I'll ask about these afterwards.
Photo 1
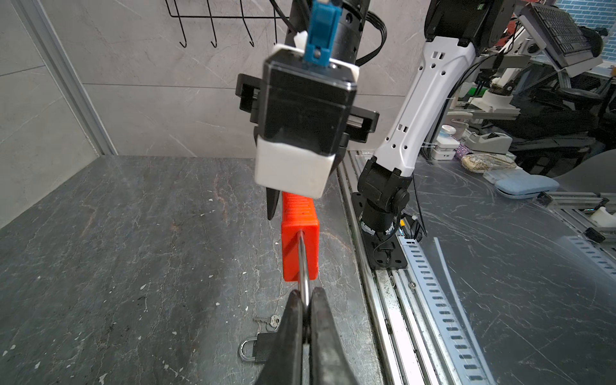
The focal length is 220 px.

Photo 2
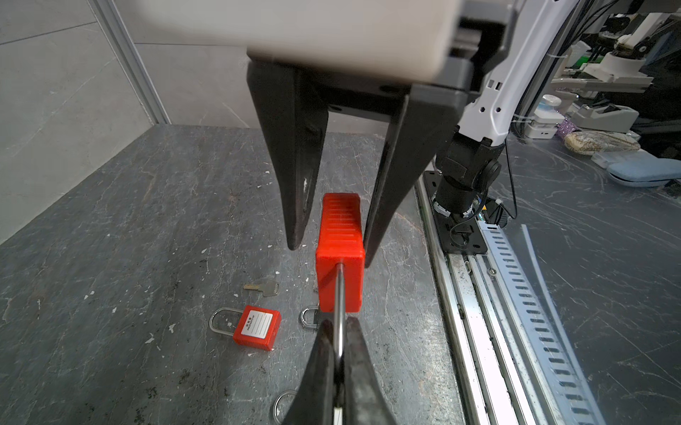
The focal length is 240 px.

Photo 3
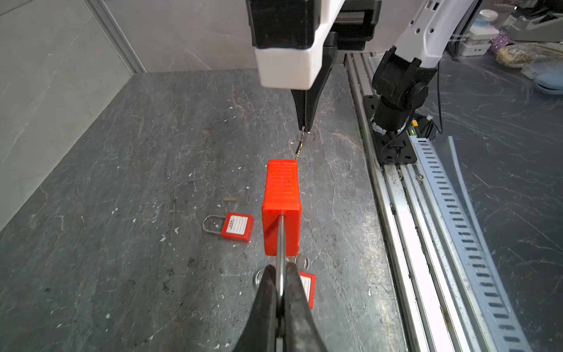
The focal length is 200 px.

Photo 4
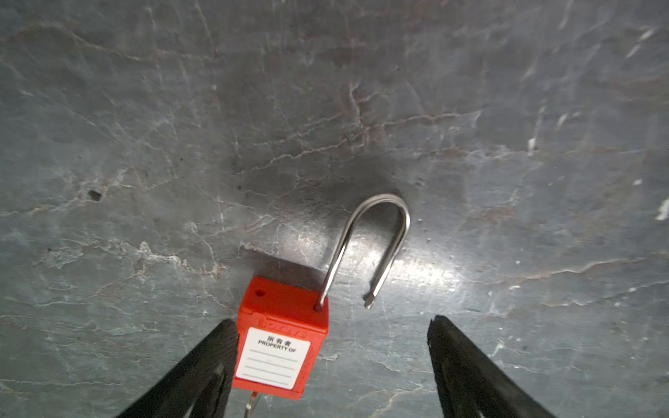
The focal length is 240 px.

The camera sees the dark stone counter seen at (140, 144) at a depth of 9.1 cm.
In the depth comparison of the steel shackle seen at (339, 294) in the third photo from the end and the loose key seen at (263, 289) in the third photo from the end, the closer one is the steel shackle.
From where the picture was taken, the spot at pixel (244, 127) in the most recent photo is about 9.0 cm away.
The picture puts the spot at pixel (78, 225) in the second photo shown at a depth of 42.3 cm.
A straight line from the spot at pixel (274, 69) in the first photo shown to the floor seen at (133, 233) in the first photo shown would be 51.3 cm long.
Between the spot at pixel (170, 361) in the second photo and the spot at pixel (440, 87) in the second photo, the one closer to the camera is the spot at pixel (440, 87) in the second photo.
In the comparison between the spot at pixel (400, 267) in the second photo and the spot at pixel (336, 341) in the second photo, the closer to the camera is the spot at pixel (336, 341) in the second photo.
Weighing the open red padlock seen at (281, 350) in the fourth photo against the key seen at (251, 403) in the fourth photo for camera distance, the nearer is the open red padlock.
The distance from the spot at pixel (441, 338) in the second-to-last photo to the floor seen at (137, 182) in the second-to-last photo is 55.6 cm.
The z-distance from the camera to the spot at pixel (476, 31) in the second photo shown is 8.1 cm.
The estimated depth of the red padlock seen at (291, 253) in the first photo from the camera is 12.1 cm.
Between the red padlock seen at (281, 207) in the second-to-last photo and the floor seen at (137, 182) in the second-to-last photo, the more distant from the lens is the floor.
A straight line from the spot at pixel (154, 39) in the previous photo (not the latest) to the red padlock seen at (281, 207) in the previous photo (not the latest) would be 80.2 cm long.
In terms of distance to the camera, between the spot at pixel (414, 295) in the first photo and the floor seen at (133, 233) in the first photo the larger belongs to the floor seen at (133, 233) in the first photo.
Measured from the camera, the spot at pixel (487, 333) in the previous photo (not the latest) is 24.2 cm away.
